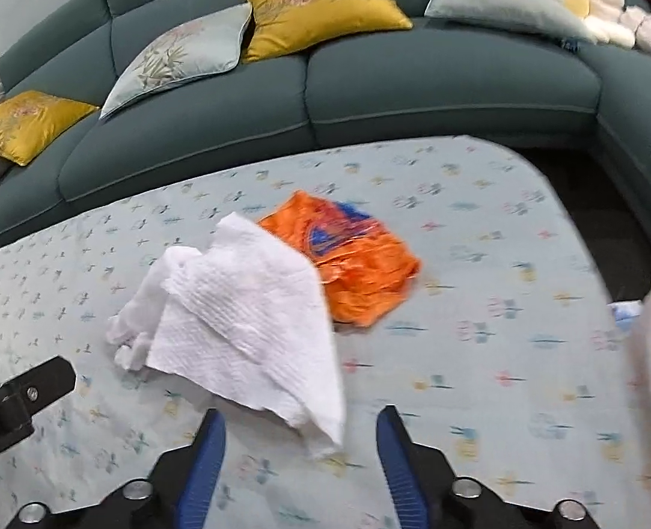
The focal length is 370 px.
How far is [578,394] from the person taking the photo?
0.18 m

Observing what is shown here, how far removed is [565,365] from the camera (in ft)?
0.64

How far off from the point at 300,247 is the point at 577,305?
217 mm

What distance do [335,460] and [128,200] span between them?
0.41 meters

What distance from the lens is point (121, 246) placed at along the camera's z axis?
37.6 centimetres

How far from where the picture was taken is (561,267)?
0.798 feet

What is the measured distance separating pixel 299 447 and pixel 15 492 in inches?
10.38

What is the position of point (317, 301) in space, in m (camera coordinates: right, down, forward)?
(-0.005, 0.022, 0.226)

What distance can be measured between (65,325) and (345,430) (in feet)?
0.99

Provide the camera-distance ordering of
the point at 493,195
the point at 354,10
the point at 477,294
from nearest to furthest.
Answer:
the point at 477,294 < the point at 493,195 < the point at 354,10

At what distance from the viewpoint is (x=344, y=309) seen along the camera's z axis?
246 millimetres

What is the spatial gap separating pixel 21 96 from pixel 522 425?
169.6cm

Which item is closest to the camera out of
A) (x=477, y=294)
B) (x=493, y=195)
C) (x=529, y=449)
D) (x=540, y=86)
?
(x=529, y=449)

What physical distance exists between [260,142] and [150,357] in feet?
2.13

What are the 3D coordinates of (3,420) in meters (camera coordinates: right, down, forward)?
(-0.104, 0.045, 0.078)

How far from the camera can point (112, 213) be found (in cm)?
43.0

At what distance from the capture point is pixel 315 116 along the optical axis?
2.445 ft

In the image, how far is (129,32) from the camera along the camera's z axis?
1.05m

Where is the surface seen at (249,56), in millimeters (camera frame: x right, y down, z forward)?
(-182, -548, 849)

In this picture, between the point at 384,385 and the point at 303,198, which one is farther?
the point at 303,198

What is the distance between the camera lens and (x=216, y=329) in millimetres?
221

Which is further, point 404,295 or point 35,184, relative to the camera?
point 35,184

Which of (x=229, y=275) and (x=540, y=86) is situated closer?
(x=229, y=275)
